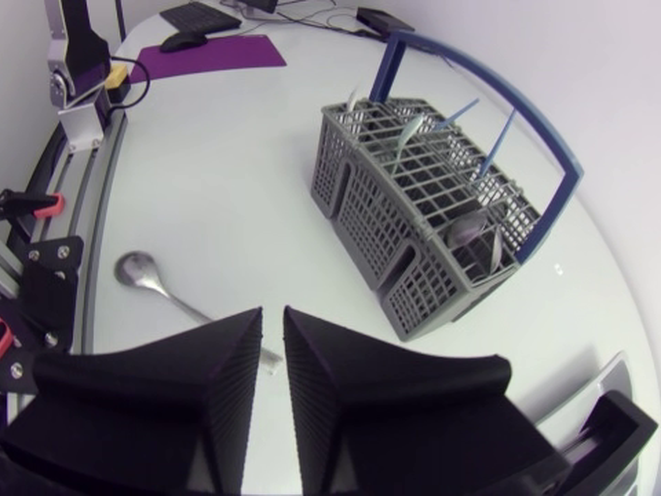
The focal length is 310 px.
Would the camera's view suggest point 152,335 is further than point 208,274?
No

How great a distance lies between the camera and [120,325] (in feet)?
0.789

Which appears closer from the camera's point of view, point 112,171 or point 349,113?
point 349,113

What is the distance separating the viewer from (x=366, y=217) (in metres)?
0.285

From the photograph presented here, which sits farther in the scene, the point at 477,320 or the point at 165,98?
the point at 165,98

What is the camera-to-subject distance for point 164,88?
0.480 meters

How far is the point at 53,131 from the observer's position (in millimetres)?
1356

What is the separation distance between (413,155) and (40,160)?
2085mm

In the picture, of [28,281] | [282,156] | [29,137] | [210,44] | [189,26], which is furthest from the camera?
[29,137]

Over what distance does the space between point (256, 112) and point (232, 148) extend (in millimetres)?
104

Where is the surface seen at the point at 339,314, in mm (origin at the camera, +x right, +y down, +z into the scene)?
(10, 64, 297)

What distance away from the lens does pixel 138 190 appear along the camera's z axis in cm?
33.3

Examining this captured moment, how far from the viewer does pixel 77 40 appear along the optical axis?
0.705ft

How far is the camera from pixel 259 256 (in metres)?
0.316

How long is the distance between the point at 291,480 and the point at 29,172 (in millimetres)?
2003

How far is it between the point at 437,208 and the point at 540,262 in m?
0.300

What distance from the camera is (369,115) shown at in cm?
29.1

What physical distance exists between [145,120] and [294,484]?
534 millimetres

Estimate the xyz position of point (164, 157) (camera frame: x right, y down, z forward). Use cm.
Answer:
(-22.5, -12.4, 37.3)

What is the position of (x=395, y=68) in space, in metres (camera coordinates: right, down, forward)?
(0.072, -0.176, 0.272)

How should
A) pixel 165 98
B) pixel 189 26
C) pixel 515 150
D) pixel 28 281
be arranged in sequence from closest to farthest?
pixel 28 281
pixel 165 98
pixel 515 150
pixel 189 26

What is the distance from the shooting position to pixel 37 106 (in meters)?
1.133

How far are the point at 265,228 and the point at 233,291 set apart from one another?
8.4cm
